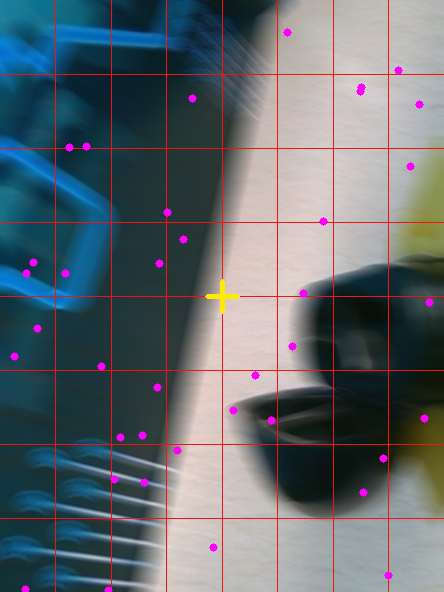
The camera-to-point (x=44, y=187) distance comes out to 19 inches.
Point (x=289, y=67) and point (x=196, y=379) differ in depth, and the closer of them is point (x=196, y=379).
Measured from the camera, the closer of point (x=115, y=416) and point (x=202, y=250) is point (x=115, y=416).
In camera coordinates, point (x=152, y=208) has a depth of 22 inches.
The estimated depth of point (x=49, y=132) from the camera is 20 inches.
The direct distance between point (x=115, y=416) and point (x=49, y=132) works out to 11 inches.
